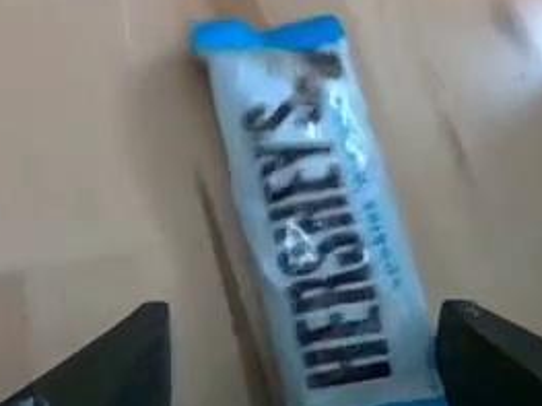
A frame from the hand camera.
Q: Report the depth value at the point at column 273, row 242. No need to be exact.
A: 12 cm
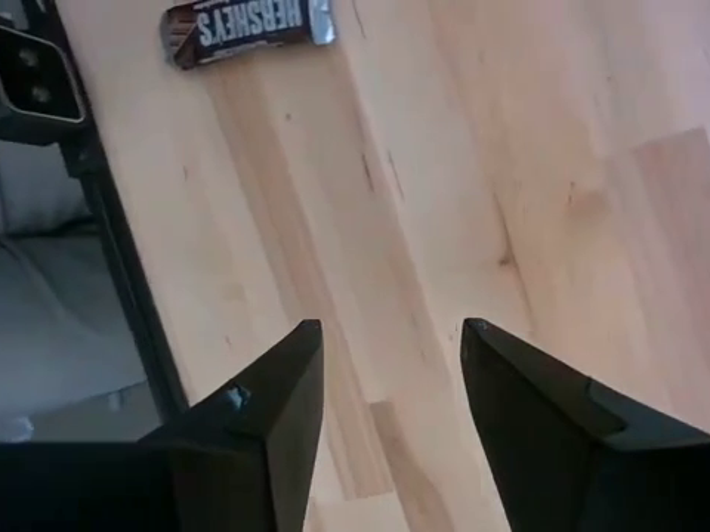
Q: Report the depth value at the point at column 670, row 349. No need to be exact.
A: 21 cm
